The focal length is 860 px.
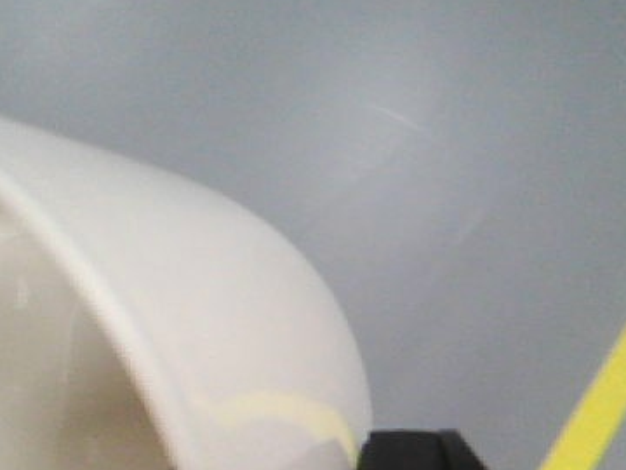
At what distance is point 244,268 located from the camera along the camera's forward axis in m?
0.12

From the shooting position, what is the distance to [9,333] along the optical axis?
0.564 feet

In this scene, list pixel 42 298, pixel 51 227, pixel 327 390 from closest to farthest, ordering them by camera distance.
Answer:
pixel 51 227
pixel 327 390
pixel 42 298

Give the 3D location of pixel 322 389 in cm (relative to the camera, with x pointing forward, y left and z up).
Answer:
(11.2, -0.1, -2.0)

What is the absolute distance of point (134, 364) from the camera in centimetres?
7.7

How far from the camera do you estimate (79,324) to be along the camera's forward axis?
0.567ft

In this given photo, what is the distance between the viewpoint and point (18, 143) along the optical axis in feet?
0.33

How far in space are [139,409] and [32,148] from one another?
0.272ft

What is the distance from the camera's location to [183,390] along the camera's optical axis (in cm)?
8.0

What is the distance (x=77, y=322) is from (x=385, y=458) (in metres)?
0.09

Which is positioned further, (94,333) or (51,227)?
(94,333)

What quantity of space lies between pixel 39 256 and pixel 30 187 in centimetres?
8.8

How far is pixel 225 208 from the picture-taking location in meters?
0.14

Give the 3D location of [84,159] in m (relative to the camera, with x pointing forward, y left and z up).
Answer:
(0.112, 0.030, 0.010)

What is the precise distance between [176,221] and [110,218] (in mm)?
16

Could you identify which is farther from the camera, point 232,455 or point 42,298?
point 42,298

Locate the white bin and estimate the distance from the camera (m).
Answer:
(26, 448), 0.173 m

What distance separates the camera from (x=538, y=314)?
3.629ft
